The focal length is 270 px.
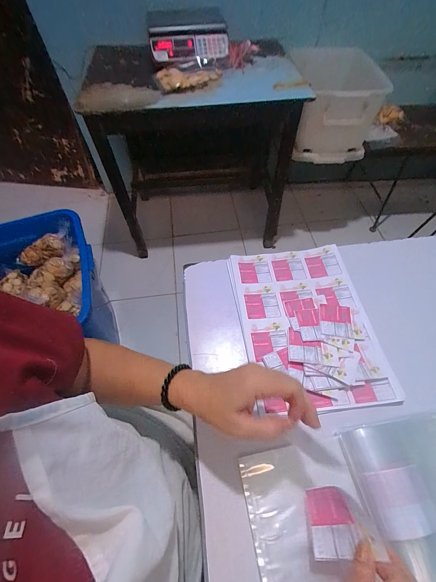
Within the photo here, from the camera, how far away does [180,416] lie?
496 millimetres

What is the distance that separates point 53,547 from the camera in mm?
198

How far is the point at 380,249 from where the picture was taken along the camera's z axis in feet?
1.84

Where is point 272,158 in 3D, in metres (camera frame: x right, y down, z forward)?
(0.263, -0.641, 1.329)

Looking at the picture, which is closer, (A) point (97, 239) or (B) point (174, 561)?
(B) point (174, 561)

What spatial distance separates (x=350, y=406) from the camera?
0.39 m

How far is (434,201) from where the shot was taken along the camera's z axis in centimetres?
165.1

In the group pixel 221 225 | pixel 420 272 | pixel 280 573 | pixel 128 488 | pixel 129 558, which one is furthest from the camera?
pixel 221 225

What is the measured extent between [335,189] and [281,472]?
5.683 feet

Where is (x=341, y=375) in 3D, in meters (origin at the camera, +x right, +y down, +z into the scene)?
(0.182, 0.125, 0.405)

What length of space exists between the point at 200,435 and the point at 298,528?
0.15 m

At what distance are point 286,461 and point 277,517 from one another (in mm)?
59

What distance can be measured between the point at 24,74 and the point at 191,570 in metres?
2.10

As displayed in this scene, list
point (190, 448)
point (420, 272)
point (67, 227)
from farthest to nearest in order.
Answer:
point (67, 227) > point (420, 272) > point (190, 448)

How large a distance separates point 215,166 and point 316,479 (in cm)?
139.4

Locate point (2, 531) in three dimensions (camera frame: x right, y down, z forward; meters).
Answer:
(-0.140, 0.156, 0.179)

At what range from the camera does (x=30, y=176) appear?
1.86 metres

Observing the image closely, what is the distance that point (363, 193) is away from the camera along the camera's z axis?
5.602 ft

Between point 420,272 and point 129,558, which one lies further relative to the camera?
point 420,272

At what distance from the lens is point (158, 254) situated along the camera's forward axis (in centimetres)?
155.4

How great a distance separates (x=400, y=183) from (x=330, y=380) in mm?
1702

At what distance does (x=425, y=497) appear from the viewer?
31.1 centimetres

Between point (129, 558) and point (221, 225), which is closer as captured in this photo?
point (129, 558)
